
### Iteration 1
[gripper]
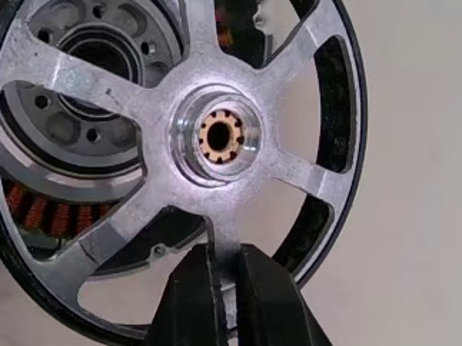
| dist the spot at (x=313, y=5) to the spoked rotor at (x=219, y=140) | 0.03 m. |
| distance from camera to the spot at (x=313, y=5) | 0.11 m. |

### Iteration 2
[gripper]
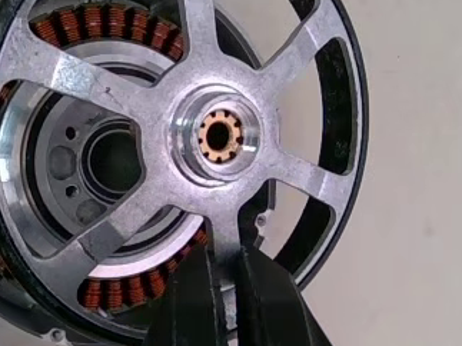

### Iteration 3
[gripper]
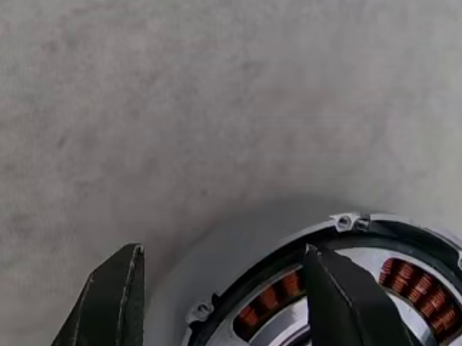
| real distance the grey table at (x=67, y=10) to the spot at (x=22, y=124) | 0.03 m. |
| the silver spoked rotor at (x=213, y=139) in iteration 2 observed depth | 0.10 m. |
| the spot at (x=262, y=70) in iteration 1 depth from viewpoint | 0.10 m. |
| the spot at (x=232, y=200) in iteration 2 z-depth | 0.10 m. |
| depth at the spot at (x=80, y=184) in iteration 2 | 0.11 m. |
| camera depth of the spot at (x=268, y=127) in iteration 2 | 0.10 m. |
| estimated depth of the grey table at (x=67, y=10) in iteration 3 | 0.12 m. |
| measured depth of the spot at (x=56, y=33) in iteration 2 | 0.12 m. |
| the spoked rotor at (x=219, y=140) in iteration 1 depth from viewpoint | 0.10 m. |
